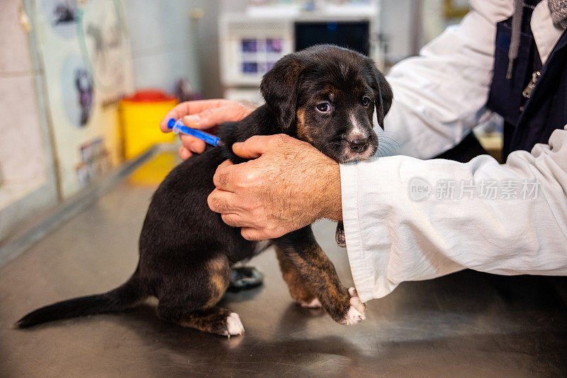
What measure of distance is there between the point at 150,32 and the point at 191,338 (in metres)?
3.30

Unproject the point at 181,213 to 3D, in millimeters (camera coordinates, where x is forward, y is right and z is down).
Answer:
(1314, -279, 67)

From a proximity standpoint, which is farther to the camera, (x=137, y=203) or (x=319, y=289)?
(x=137, y=203)

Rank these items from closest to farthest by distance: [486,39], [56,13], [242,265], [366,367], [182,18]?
1. [366,367]
2. [242,265]
3. [486,39]
4. [56,13]
5. [182,18]

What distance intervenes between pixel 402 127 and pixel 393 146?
97 millimetres

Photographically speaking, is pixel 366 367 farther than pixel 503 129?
No

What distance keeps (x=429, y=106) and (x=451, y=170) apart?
0.73 m

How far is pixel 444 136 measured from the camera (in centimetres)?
185

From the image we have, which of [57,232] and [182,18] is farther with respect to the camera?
[182,18]

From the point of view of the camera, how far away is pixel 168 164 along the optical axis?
257 cm

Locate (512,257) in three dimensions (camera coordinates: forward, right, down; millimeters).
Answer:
(1119, 535, 160)

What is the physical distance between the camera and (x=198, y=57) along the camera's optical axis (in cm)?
551

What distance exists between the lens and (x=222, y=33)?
13.1 feet

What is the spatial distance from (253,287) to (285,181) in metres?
0.44

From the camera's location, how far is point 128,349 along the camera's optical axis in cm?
113

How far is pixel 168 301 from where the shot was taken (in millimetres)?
1260

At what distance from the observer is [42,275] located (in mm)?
1466

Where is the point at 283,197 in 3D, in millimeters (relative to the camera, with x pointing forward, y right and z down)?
(1168, 1, 20)

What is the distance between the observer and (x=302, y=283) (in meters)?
1.35

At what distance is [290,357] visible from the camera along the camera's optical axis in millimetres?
1092

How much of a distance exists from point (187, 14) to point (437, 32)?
8.30ft

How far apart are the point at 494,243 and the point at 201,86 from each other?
197 inches

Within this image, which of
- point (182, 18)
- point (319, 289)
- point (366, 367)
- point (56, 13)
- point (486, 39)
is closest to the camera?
point (366, 367)
